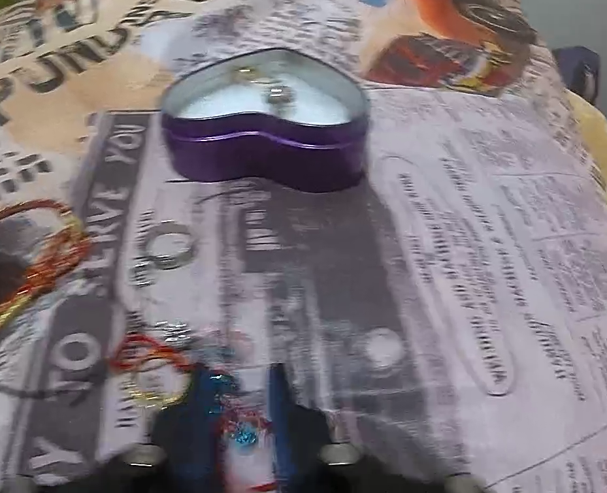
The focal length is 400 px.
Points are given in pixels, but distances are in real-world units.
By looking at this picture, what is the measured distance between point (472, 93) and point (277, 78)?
0.15 metres

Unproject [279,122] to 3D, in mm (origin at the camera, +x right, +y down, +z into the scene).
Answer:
(-9, -52, 163)

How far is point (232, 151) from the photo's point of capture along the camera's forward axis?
17.4cm

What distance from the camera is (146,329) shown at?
0.12m

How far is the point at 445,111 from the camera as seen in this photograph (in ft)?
0.78

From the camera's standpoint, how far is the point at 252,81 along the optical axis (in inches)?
8.31

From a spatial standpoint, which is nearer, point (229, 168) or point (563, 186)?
point (229, 168)

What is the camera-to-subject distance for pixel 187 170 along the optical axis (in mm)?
182

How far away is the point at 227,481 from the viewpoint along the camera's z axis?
0.09 metres

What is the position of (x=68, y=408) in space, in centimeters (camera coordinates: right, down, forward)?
(-6.8, 4.8, 9.8)

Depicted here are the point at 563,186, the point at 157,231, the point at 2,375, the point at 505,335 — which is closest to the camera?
the point at 2,375

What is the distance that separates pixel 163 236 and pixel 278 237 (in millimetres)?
45

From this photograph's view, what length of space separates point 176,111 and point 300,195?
0.07 metres

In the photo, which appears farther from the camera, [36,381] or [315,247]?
[315,247]

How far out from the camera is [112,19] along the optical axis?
291mm

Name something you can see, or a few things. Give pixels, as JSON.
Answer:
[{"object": "plain silver ring", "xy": [174, 249]}, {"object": "beaded bracelet", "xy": [246, 424]}]

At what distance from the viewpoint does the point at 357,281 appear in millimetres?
144

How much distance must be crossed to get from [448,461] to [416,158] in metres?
0.15
